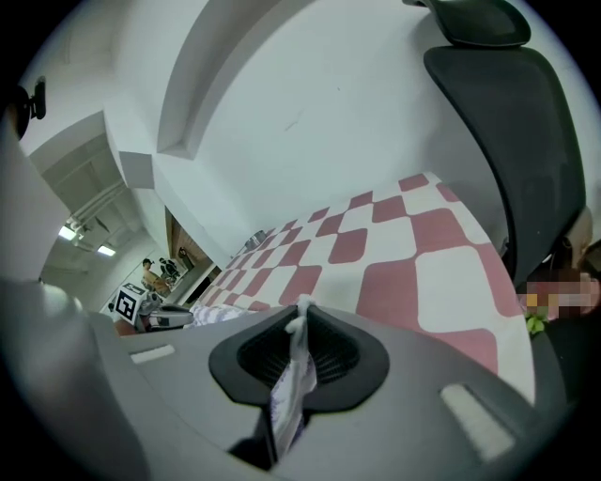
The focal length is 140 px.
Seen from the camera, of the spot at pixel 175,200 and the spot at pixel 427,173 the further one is the spot at pixel 175,200.
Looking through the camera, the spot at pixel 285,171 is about 49 cm away.
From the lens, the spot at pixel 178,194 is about 59 cm away.
